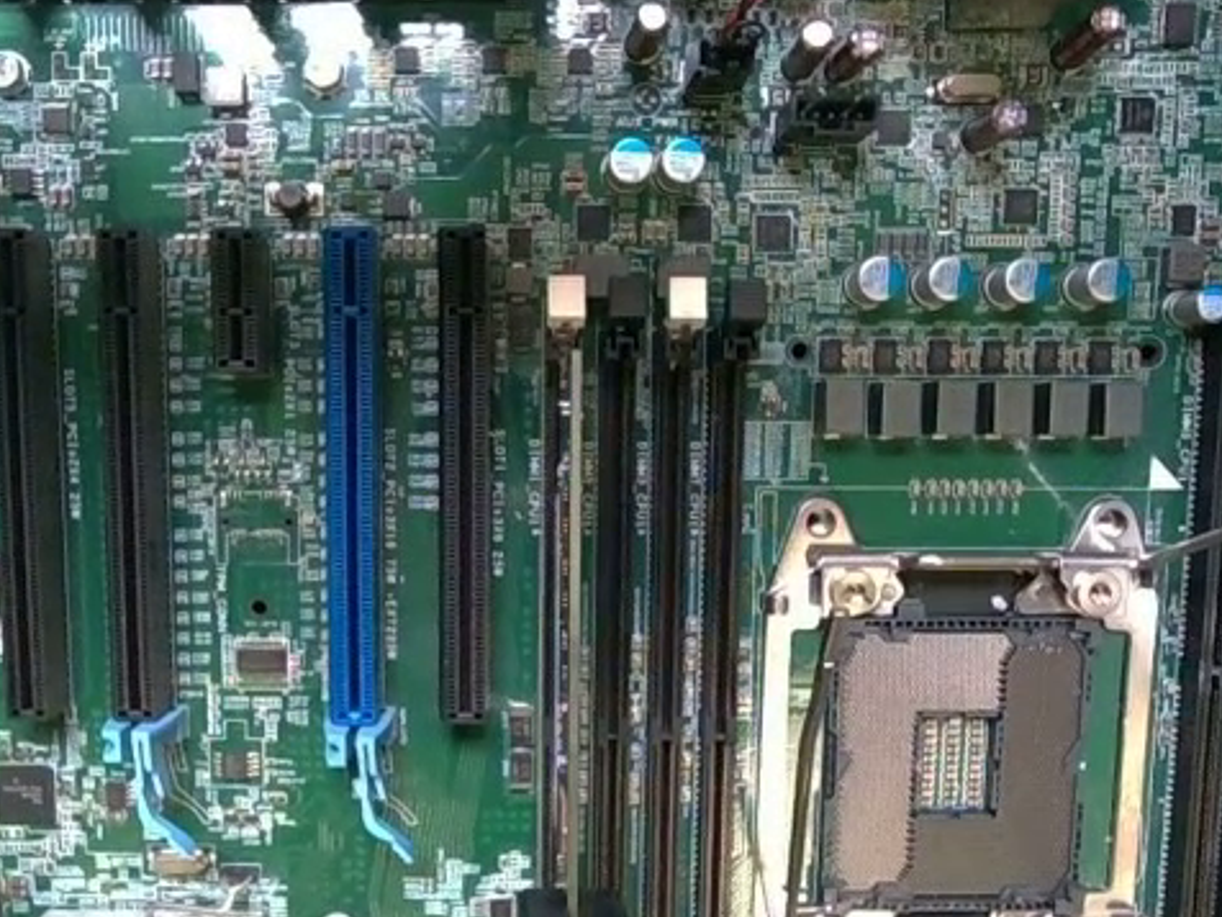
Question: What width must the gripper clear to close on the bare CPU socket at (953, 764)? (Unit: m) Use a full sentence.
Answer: The bare CPU socket at (953, 764) is approximately 0.049 m in width.

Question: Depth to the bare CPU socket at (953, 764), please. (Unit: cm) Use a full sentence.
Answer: The bare CPU socket at (953, 764) has a depth from the camera of 19.8 cm.

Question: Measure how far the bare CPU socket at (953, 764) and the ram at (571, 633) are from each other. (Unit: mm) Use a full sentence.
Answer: The vector from the bare CPU socket at (953, 764) to the ram at (571, 633) has a length of 81 mm.

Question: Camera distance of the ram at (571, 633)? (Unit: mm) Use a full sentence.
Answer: Measured from the camera, the ram at (571, 633) is 193 mm away.

